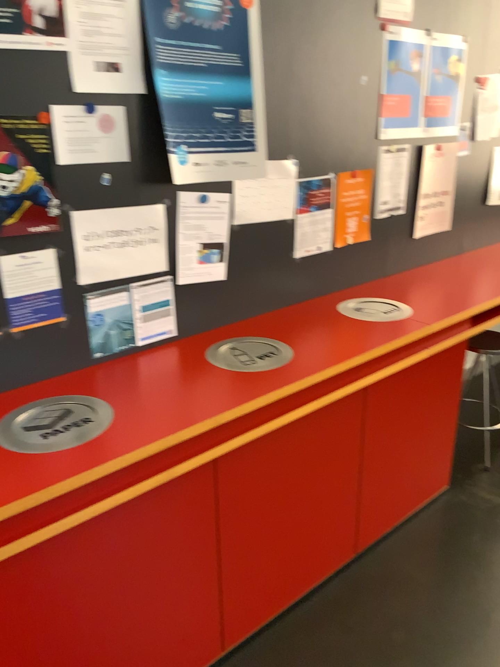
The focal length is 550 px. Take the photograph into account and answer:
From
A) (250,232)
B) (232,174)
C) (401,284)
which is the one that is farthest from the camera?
(401,284)

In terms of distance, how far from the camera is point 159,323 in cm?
182

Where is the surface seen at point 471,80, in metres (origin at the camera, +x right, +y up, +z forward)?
(1.03, 1.13, 2.56)

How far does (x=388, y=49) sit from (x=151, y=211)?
1.23 meters

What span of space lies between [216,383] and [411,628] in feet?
3.58

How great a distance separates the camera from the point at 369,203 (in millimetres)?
2379

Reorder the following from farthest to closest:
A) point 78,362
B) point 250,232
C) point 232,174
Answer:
1. point 250,232
2. point 232,174
3. point 78,362

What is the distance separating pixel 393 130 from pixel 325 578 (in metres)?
1.80

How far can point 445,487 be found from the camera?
2.49m

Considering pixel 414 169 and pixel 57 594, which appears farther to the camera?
pixel 414 169

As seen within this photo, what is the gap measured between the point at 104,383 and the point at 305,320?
804mm

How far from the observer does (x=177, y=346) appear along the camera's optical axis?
184cm

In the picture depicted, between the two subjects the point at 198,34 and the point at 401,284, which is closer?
the point at 198,34

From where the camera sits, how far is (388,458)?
2070 millimetres

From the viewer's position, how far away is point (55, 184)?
4.85 feet

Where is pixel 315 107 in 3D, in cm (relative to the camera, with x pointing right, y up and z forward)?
(24, 80, 201)

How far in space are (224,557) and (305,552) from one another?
0.39 m

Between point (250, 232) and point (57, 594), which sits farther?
point (250, 232)

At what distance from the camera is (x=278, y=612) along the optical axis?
1859mm

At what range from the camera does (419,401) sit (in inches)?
82.6

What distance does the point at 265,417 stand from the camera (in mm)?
1538

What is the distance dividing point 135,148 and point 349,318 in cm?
97

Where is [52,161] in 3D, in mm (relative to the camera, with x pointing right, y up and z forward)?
(-518, 433, 1457)
